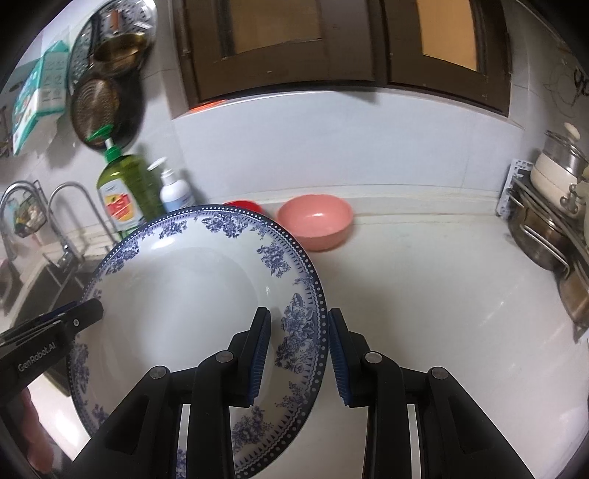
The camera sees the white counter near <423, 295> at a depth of 29.0 cm.
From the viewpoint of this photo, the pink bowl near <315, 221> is 41.4 cm away.
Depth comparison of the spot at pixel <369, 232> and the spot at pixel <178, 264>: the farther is the spot at pixel <369, 232>.
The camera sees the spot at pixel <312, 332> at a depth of 11.0 cm.
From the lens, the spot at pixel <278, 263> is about 14.5 cm away.
